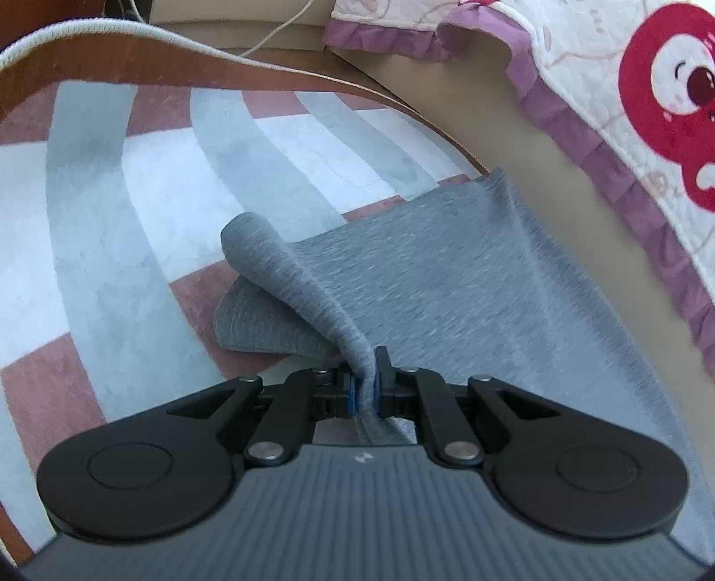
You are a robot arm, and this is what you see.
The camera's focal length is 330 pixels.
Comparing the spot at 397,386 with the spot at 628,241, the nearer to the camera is the spot at 397,386.
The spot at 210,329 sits 15.6 cm from the camera.
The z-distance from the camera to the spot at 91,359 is 12.0 cm.
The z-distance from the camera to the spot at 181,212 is 18.8 cm.
